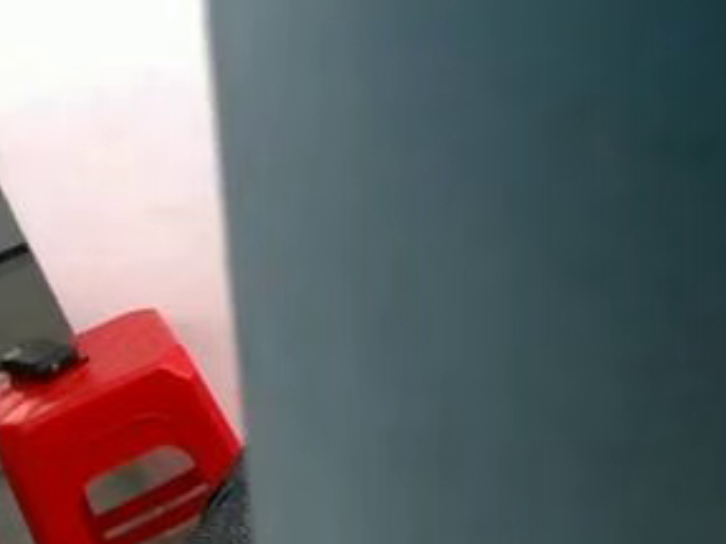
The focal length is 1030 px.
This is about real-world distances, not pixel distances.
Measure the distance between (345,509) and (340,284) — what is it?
0.55 inches

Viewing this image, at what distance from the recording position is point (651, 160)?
0.143ft

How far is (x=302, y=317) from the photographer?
0.057 metres

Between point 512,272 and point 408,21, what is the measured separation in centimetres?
1.3

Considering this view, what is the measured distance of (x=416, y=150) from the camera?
4.9 centimetres

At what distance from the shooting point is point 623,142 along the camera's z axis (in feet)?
0.144

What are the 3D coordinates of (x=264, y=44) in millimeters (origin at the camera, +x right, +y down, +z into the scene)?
(-5, -12, 53)

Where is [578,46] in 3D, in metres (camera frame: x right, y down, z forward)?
(0.009, -0.010, 0.044)

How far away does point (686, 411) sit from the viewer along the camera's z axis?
0.155ft

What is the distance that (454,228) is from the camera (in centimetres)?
4.9

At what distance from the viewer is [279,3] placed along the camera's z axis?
0.168ft

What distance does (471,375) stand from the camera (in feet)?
0.167

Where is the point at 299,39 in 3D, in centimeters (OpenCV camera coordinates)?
(-0.3, -1.2, 5.1)

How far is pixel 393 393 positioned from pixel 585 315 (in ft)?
0.039

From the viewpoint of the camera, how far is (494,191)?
0.047 meters
